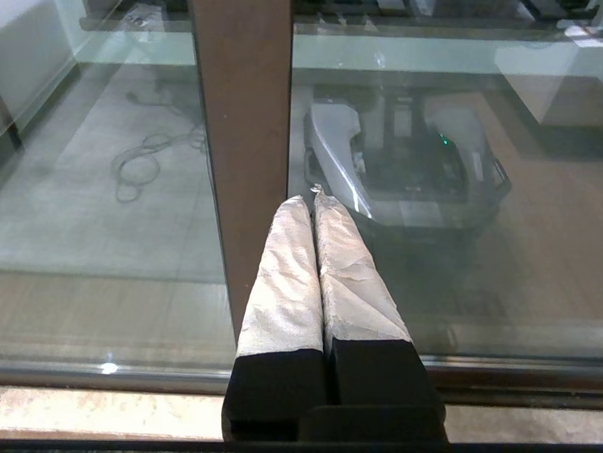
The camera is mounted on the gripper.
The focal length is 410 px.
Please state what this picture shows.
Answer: The picture shows a gripper with two pale, wrapped fingers in front of framed glass panels.
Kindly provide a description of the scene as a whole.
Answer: Two wrapped gripper fingers point towards glass panels separated by a brown upright. A thin cord lies loosely looped on a pale floor to the left, seen through the glass. On the right, the glass shows a faint pale and dark shape with a small green light.
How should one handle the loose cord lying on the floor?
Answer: It should be lifted gently and coiled loosely, without sharp bends or tugging.
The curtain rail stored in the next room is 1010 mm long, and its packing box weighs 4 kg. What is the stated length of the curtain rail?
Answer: 1010 mm
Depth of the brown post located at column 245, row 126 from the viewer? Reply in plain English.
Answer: It's roughly 37.6 centimetres from the lens.
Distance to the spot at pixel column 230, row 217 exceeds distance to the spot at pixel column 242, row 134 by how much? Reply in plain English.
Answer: My estimate is 8.1 centimetres.
